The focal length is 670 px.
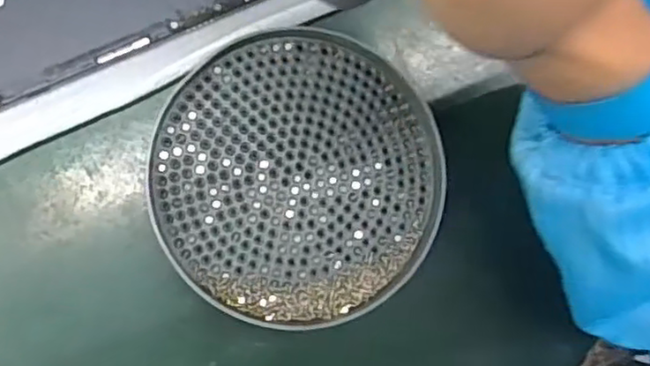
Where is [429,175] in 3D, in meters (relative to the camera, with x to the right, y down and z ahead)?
(0.043, -0.003, 0.272)

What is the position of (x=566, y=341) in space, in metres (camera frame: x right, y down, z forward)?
(0.107, 0.070, 0.294)

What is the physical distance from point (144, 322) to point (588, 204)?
0.17 m

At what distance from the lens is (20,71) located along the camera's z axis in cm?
24.9

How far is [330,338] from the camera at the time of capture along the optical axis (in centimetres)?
27.6

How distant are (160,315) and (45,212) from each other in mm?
60

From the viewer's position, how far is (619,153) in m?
0.19

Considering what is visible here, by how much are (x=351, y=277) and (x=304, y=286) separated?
0.02 m

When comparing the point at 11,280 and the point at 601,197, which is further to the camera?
the point at 11,280

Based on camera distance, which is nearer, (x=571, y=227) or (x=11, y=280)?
(x=571, y=227)

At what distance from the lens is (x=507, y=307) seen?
0.942 feet

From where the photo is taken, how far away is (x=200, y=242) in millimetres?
257

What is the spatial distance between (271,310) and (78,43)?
0.12m

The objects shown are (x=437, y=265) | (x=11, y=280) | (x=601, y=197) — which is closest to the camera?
(x=601, y=197)

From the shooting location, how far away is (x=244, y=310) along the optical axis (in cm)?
25.4

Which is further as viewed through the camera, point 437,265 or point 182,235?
point 437,265

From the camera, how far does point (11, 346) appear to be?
0.826ft

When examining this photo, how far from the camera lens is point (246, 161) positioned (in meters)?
0.26

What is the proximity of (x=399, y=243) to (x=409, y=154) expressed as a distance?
0.120 feet

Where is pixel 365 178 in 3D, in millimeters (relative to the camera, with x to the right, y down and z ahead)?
(16, -2, 268)

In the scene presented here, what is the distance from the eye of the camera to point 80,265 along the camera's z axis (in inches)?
10.31

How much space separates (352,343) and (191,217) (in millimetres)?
85

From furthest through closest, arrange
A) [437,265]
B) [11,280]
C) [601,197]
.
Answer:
[437,265]
[11,280]
[601,197]
